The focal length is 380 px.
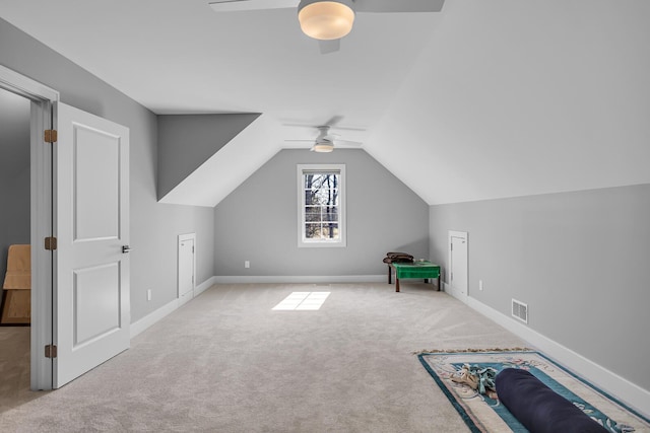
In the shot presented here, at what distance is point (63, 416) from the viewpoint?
7.49 feet

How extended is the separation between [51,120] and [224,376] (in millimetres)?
2203

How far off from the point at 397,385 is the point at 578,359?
4.46 feet

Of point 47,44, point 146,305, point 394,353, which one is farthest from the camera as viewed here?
point 146,305

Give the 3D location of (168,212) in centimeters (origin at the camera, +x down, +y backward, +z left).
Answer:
(-5, -466, 191)

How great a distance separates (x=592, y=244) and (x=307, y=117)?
309 cm

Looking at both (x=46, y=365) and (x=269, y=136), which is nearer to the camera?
(x=46, y=365)

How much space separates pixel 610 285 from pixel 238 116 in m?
3.78

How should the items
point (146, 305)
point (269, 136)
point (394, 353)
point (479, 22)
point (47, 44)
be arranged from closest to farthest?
point (479, 22) < point (47, 44) < point (394, 353) < point (146, 305) < point (269, 136)

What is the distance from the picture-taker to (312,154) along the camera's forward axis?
21.9ft

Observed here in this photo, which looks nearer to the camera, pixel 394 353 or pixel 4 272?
pixel 394 353

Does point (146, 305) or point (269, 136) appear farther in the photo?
point (269, 136)

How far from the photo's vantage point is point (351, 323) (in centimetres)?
418

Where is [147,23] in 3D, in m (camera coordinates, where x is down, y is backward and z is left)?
(-1.16, -2.29, 1.06)

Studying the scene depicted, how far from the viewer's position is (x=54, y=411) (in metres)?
2.34

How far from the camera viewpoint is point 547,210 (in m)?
3.19

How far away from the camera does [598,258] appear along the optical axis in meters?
2.60

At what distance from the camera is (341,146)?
21.2ft

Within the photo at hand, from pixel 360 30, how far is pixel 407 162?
316cm

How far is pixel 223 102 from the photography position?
3.93 metres

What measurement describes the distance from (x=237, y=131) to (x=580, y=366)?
153 inches

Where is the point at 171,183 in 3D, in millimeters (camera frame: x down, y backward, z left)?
(-384, -4379, 1762)

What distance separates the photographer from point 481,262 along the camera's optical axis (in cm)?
457
